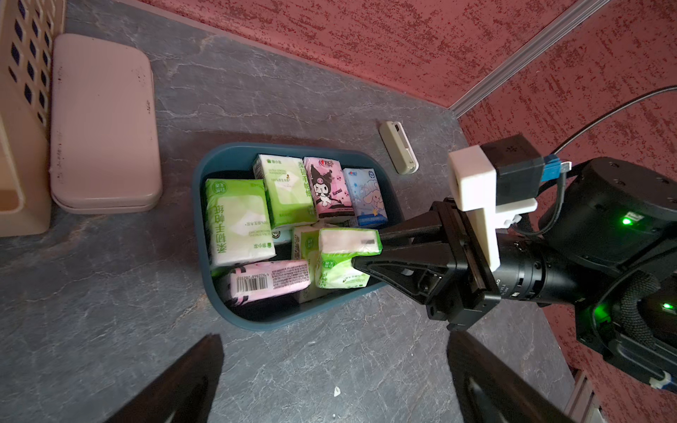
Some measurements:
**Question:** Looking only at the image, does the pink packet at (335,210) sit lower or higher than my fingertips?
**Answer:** higher

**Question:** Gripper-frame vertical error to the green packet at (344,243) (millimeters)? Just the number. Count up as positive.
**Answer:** -28

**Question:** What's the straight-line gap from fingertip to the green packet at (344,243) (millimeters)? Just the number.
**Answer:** 112

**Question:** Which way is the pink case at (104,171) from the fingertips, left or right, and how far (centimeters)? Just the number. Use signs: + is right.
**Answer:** -19.2

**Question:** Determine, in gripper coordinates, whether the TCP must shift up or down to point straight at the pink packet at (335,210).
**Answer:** down

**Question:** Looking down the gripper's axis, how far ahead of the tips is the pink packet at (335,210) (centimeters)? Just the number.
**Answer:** 18.1

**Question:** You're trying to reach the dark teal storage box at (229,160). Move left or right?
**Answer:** left

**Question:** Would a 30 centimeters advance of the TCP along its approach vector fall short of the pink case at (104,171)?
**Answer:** no

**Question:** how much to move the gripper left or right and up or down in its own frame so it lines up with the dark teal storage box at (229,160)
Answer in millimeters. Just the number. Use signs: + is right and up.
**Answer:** [-104, 23]

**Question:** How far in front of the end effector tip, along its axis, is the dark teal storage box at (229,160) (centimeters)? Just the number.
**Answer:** 16.6

